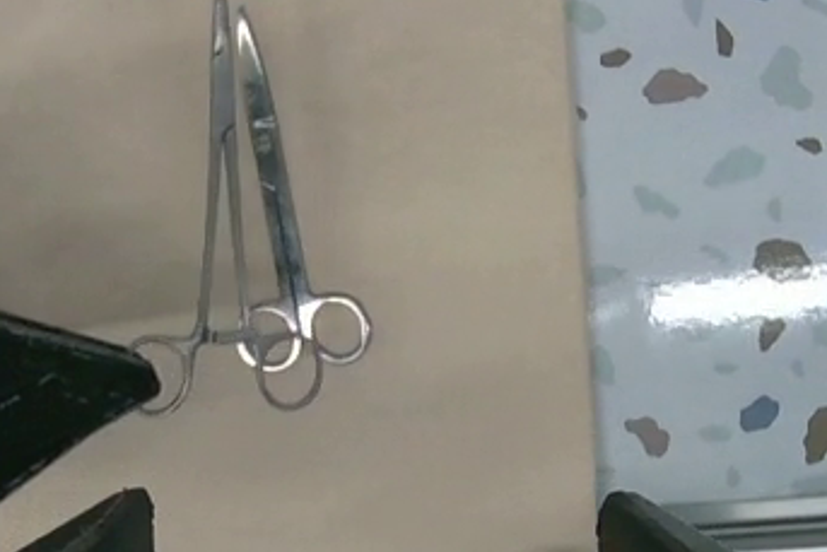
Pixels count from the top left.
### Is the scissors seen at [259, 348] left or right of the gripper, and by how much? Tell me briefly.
Roughly 4.9 centimeters to the left.

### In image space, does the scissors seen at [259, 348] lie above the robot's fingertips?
Yes.

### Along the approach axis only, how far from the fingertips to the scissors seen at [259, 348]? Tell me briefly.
Close to 17.8 centimeters.

